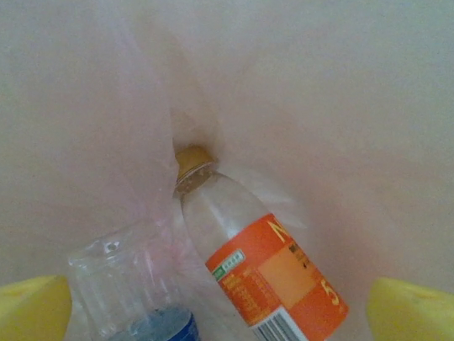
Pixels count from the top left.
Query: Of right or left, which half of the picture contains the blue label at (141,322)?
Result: left
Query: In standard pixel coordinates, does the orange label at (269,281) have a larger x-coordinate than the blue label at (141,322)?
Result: yes
